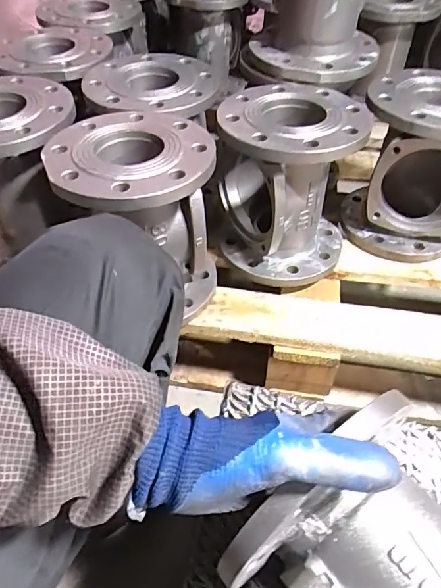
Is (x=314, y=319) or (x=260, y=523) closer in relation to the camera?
(x=260, y=523)

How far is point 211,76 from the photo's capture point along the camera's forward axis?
2.144 feet

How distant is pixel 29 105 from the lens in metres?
0.577

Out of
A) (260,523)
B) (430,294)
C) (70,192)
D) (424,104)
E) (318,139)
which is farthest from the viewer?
(430,294)

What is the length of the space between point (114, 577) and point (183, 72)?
2.282 ft

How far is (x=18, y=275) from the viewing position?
0.299 metres

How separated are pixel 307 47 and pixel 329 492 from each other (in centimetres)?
58.8

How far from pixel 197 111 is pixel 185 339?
0.382 metres

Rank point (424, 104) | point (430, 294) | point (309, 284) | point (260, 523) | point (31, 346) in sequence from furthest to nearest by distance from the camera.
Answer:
1. point (430, 294)
2. point (309, 284)
3. point (424, 104)
4. point (260, 523)
5. point (31, 346)

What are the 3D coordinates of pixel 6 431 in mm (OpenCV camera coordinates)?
(-111, 71, 233)

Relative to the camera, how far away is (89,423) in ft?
0.752

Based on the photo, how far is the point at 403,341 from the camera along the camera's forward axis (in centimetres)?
61.7

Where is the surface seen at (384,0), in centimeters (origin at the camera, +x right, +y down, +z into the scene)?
(31.4, -56.4, 86.3)

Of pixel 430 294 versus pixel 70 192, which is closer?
pixel 70 192

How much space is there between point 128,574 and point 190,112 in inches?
23.76

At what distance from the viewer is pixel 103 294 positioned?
297 millimetres

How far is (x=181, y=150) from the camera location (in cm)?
50.9

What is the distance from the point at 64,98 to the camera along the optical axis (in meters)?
0.604

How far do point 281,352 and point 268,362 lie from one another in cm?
2.9

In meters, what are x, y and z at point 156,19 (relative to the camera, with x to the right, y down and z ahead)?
(-0.143, -0.618, 1.012)

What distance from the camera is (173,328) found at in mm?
322

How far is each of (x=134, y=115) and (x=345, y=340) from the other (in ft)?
1.330
